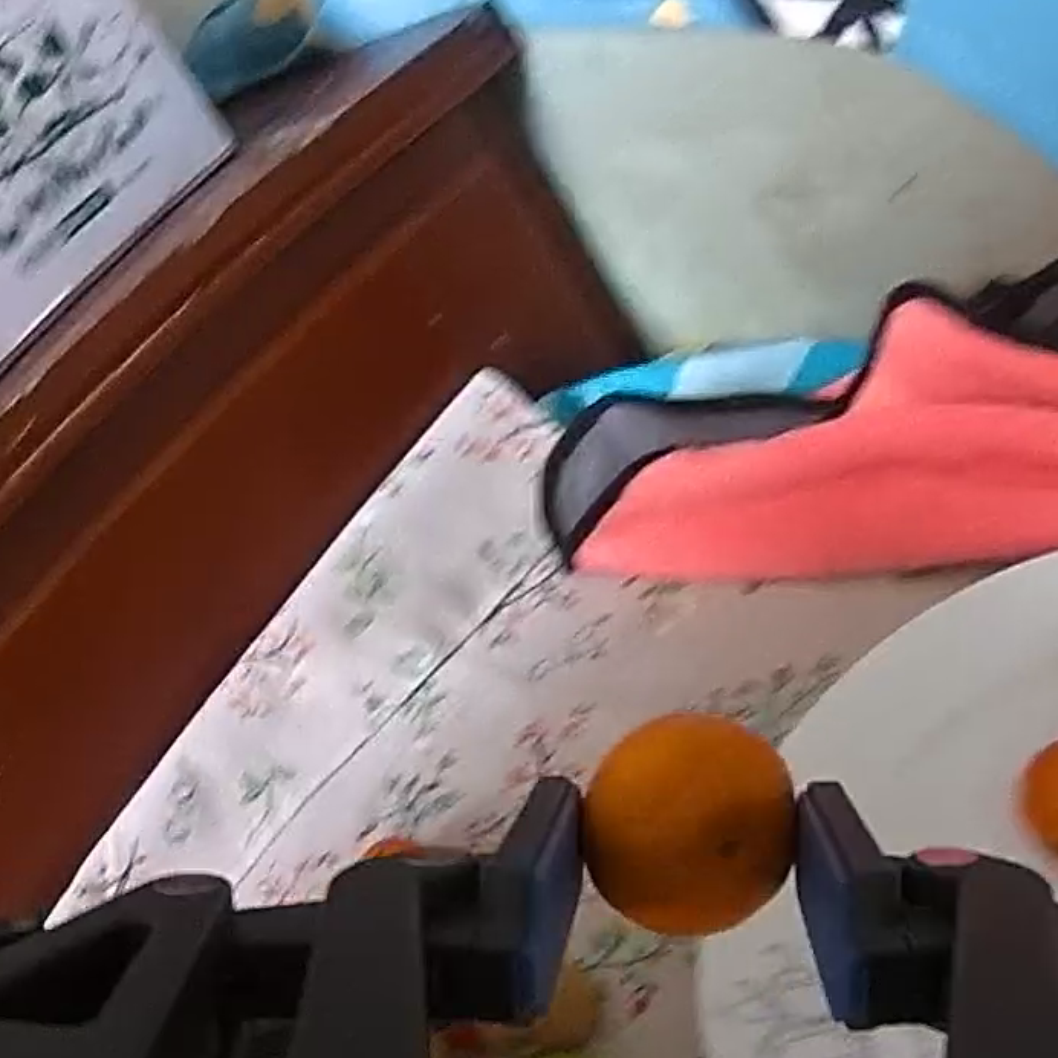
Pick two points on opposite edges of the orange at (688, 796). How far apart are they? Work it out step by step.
Actual span ≈ 2.8 cm
Opposite edges: (688, 713), (688, 934)
Apparent span = 934 − 713 = 221 px
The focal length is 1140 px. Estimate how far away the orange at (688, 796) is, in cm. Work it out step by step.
Depth = focal length × actual span / apparent span = 1140 × 2.8 / 221 = 14.4 cm
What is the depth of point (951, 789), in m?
0.275
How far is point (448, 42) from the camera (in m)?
0.444
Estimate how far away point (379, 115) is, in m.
0.427
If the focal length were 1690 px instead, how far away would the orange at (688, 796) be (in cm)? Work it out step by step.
Depth = focal length × actual span / apparent span = 1690 × 2.8 / 221 = 21.4 cm
